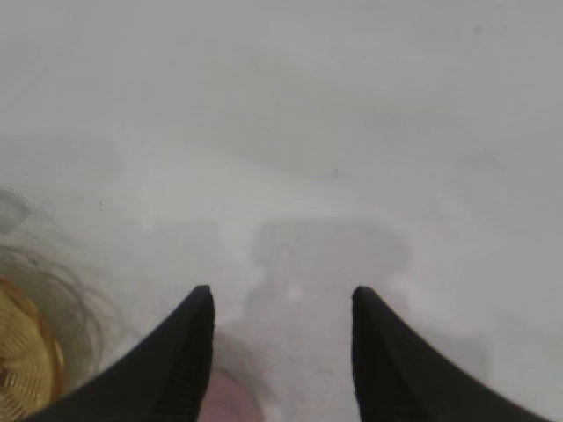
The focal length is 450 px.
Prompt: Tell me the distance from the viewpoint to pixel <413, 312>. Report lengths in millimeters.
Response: Maybe 265 mm.

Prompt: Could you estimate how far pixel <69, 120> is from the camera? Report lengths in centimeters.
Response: Close to 31.4 cm.

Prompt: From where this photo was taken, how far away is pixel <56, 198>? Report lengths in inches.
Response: Depth: 11.9 in.

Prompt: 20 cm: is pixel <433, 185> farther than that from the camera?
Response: yep

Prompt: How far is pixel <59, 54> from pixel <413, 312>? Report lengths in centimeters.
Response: Roughly 29.7 cm.

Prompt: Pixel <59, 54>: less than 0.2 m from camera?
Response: nope

